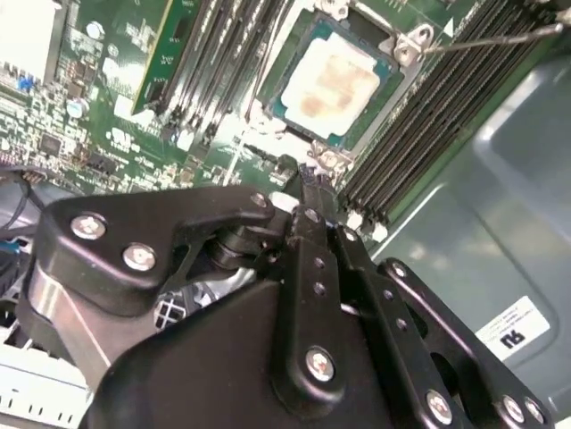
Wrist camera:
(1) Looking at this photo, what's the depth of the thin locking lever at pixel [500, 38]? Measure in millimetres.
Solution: 180mm.
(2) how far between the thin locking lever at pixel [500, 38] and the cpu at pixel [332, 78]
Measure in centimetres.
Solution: 8.8cm.
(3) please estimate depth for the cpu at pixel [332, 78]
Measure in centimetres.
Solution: 18.7cm.
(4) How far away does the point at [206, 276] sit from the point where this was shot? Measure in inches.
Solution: 4.1in.
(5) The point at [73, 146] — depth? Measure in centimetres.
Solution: 21.7cm.
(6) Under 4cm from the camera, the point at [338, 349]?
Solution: No.
